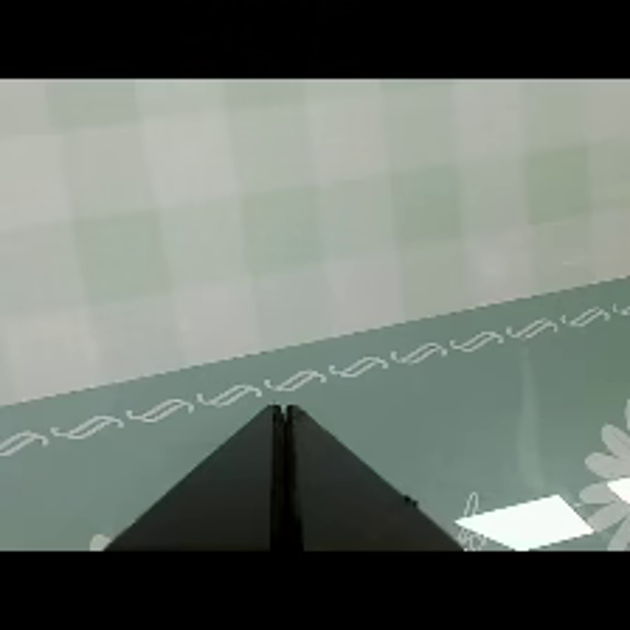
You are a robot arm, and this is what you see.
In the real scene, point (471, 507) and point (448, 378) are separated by 8.0 cm, point to point.
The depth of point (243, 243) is 33.3 cm.
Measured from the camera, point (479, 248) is 36.8 cm away.
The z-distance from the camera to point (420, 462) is 37.9 cm.
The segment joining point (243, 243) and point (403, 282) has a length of 8.9 cm.
